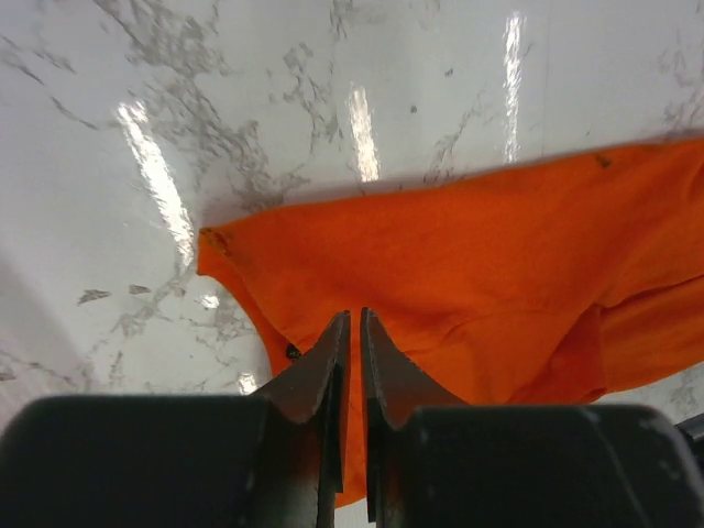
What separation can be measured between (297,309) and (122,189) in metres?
0.09

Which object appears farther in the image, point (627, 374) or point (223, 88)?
point (627, 374)

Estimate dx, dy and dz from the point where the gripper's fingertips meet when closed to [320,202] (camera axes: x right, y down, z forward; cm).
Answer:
(-1.6, -4.8, 5.5)

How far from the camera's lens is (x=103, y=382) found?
0.733 feet

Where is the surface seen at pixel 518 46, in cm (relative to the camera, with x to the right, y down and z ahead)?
(7.5, -10.3, 20.1)

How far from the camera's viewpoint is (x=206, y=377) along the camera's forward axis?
24.0cm

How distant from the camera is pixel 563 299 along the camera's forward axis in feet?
0.88

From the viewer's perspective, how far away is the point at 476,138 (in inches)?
8.55

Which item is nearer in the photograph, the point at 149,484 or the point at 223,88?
the point at 149,484

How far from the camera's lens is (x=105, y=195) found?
0.595 ft

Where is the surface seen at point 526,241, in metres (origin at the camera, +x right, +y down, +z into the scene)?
(0.096, -0.014, 0.246)

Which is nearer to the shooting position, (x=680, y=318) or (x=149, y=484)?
(x=149, y=484)

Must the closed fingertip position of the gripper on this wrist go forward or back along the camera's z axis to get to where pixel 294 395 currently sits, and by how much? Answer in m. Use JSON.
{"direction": "back", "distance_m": 0.071}

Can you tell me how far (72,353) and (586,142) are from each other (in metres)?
0.29

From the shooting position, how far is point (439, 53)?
19.2cm

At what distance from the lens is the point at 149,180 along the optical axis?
7.23 inches

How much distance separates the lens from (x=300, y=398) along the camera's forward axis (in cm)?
7.6

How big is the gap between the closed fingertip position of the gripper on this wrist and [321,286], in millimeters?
65

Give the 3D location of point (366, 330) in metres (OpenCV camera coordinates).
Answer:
(0.002, 0.018, 0.122)

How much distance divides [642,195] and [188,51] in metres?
0.26

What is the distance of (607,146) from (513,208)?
6.9cm

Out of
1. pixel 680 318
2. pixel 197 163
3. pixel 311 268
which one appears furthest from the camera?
pixel 680 318

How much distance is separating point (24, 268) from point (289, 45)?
0.15m

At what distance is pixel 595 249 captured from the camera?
0.26 meters

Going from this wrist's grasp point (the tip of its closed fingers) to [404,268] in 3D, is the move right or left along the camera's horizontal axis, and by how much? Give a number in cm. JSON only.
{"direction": "right", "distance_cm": 2.6}

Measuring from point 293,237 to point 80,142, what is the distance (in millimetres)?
93

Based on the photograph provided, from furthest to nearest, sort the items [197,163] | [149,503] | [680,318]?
[680,318] > [197,163] > [149,503]
